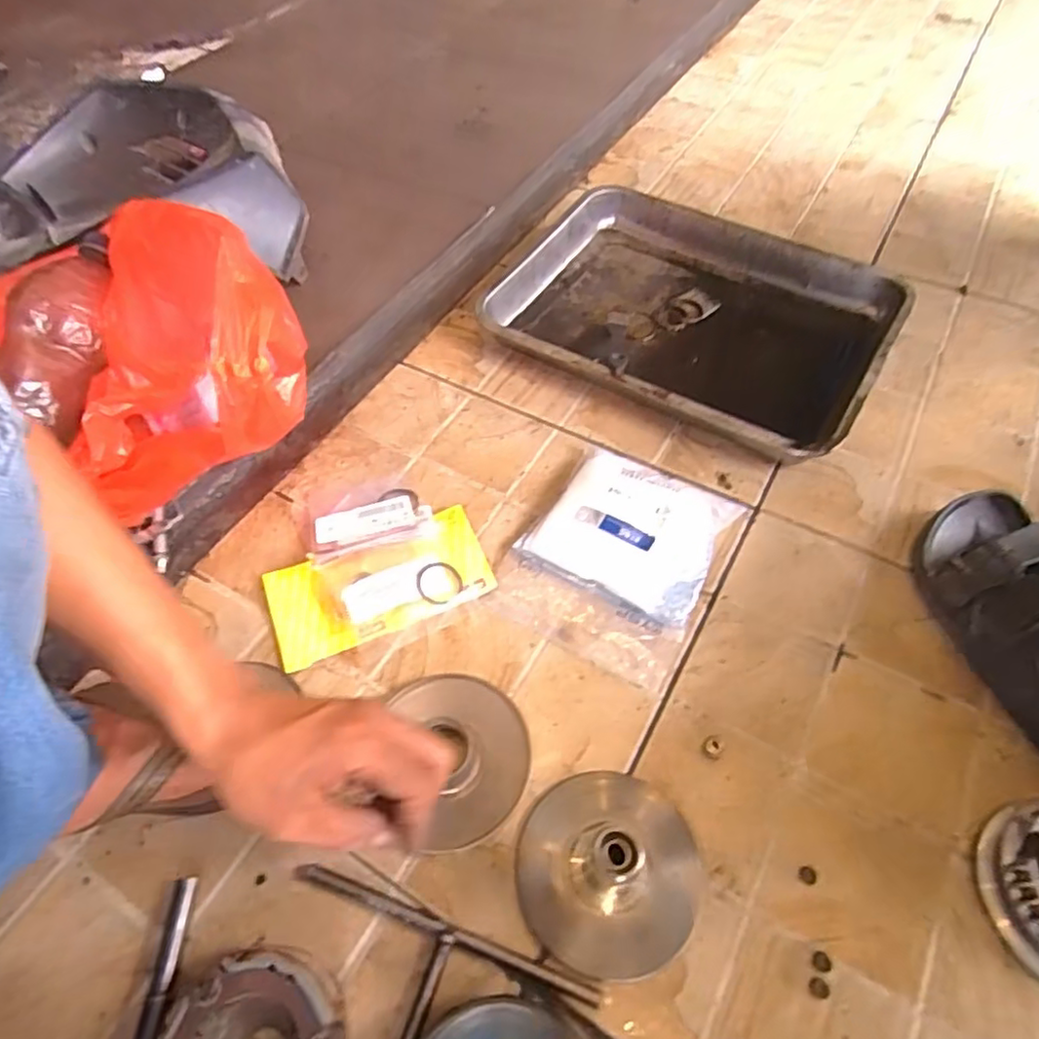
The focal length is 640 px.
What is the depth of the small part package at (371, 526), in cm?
56.5
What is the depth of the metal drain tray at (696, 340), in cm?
69.2
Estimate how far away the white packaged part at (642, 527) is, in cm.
54.4
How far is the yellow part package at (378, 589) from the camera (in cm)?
53.0
